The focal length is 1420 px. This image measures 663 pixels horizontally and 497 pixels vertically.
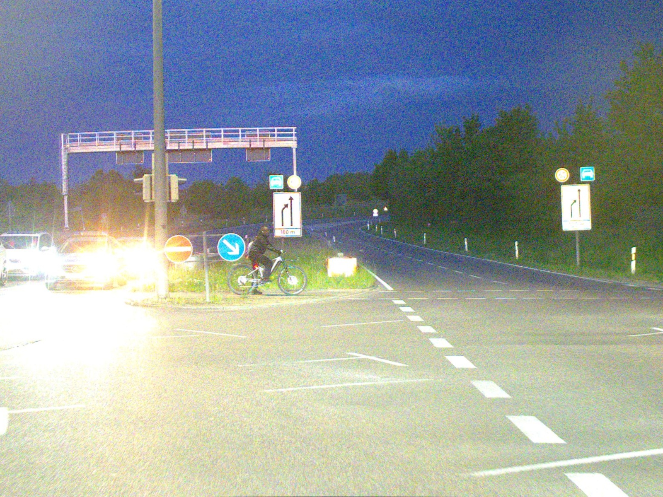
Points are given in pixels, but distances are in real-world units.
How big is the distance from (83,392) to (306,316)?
40.9ft

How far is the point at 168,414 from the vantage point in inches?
487

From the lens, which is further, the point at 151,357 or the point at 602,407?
the point at 151,357

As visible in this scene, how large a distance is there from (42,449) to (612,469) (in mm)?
4035

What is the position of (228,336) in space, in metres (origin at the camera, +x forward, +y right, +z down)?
(21.68, -1.58, 1.33)

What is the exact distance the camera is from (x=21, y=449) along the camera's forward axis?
1015cm

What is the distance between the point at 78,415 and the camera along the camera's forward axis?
39.7 ft

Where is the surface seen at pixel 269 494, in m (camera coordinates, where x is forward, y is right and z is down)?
(8.40, -0.37, 1.44)

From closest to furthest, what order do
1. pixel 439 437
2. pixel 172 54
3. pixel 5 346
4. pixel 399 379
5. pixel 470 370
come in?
pixel 439 437
pixel 399 379
pixel 470 370
pixel 5 346
pixel 172 54

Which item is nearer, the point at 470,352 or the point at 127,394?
the point at 127,394

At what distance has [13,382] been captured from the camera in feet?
48.0

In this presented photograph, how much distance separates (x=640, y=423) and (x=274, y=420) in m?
3.05

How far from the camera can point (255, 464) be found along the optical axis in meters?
9.60

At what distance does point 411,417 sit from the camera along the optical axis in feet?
39.8

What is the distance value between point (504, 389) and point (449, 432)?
3.17 m

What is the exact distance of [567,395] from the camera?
1378cm

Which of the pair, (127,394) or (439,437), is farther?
(127,394)

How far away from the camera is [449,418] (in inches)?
471

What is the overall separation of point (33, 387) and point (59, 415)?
2.09 metres

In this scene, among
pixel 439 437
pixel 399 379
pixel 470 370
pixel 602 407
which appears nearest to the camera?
pixel 439 437

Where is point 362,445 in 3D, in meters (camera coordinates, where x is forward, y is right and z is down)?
(10.54, 0.23, 1.45)

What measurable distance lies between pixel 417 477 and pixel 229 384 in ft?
18.8

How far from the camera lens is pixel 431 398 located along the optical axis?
13.5 meters
